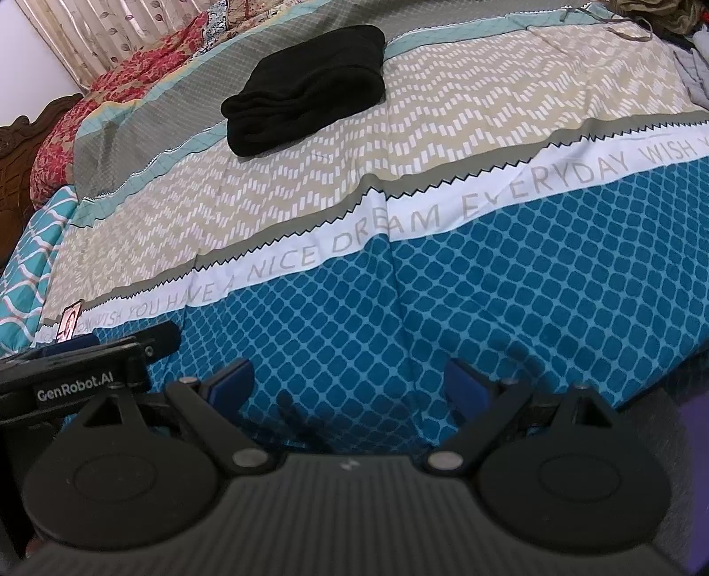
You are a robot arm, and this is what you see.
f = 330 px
[INFO] closest between the point at <273, 127> and the striped bedspread at pixel <509, 283>: The striped bedspread at pixel <509, 283>.
[INFO] camera distance the point at <113, 138> minus the point at <597, 90>: 0.479 m.
[INFO] camera-to-point at <301, 380> distance: 0.176 m.
[INFO] the point at <564, 419> camera depth: 0.064 m.
[INFO] the point at <330, 322>-the point at <254, 87> closer to camera: The point at <330, 322>.
[INFO] line length the point at <301, 380> to the point at <273, 127>: 0.289 m.
